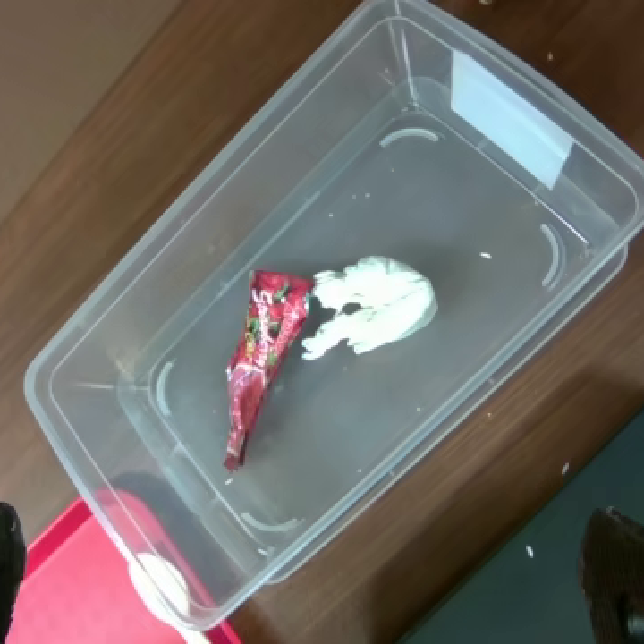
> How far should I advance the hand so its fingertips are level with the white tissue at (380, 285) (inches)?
10.3 in
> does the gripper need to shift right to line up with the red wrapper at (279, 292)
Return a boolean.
false
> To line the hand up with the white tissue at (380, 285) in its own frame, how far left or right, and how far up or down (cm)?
4.7 cm right; 5.7 cm down
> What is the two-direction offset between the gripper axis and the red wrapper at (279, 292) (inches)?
0.6 in left; 2.8 in down
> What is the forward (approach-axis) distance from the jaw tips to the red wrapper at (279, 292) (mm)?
287 mm
